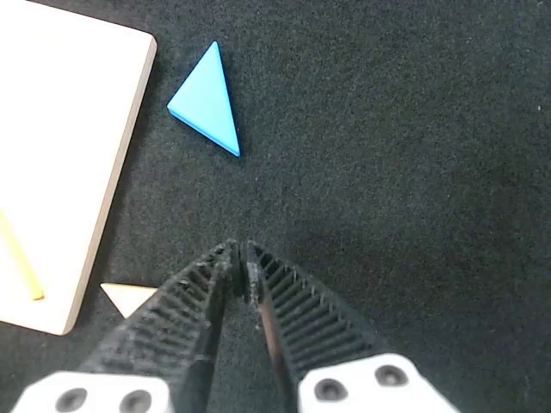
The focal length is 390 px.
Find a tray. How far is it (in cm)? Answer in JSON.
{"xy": [70, 171], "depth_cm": 15.1}
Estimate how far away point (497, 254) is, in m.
0.163
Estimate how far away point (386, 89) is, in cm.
16.9
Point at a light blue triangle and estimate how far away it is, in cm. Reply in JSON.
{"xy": [207, 101], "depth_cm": 15.5}
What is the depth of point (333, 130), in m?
0.165
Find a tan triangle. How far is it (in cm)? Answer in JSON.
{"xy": [130, 297], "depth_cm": 14.7}
